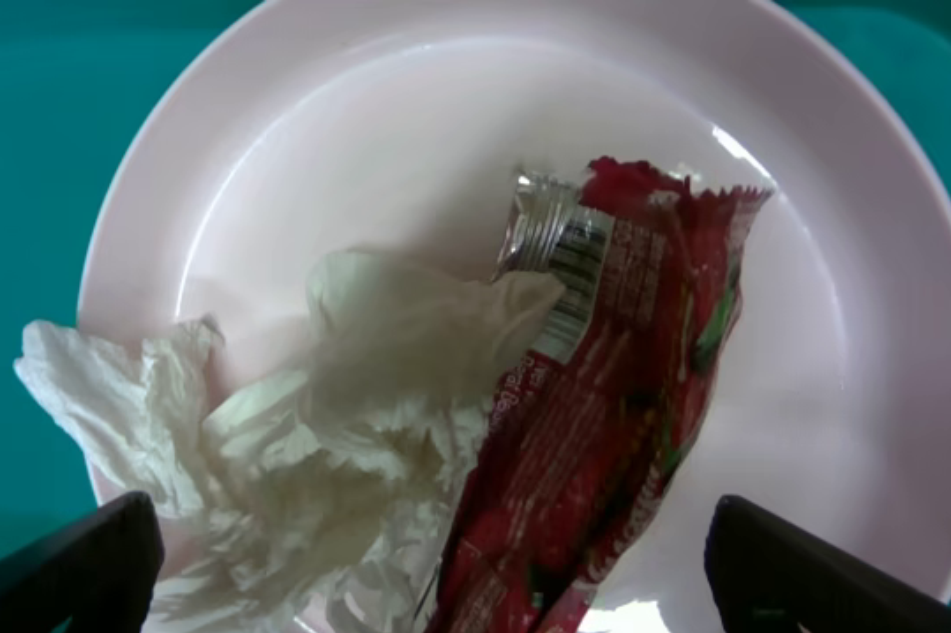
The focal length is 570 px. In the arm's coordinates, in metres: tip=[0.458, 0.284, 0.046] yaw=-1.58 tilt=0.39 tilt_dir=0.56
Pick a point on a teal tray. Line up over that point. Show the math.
Teal tray: at (22, 90)
Spot straight below the gripper: (453, 478)
Gap right in the picture: about -0.130 m
Gap up in the picture: about 0.090 m
Picture right, in the arm's axes = (cos(yaw), sin(yaw)) = (cos(-1.58), sin(-1.58)) = (-0.009, -1.000)
Picture up, in the arm's axes = (-sin(yaw), cos(yaw)) = (1.000, -0.009)
Move = gap right * picture right + gap up * picture up = -0.130 * (-0.009, -1.000) + 0.090 * (1.000, -0.009) = (0.091, 0.129) m
Goal = tip + move = (0.458, 0.284) + (0.091, 0.129) = (0.549, 0.413) m
Distance to move = sqrt(0.091^2 + 0.129^2) = 0.158 m
Lined up to begin with (within 0.02 m)? 0.158 >= 0.02, so no
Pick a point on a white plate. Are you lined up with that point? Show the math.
White plate: at (339, 134)
Spot straight below the gripper: (453, 478)
Gap right in the picture: about -0.032 m
Gap up in the picture: about 0.072 m
Picture right, in the arm's axes = (cos(yaw), sin(yaw)) = (cos(-1.58), sin(-1.58)) = (-0.009, -1.000)
Picture up, in the arm's axes = (-sin(yaw), cos(yaw)) = (1.000, -0.009)
Move = gap right * picture right + gap up * picture up = -0.032 * (-0.009, -1.000) + 0.072 * (1.000, -0.009) = (0.072, 0.031) m
Goal = tip + move = (0.458, 0.284) + (0.072, 0.031) = (0.530, 0.315) m
Distance to move = sqrt(0.072^2 + 0.031^2) = 0.078 m
Lined up (within 0.02 m)? 0.078 >= 0.02, so no
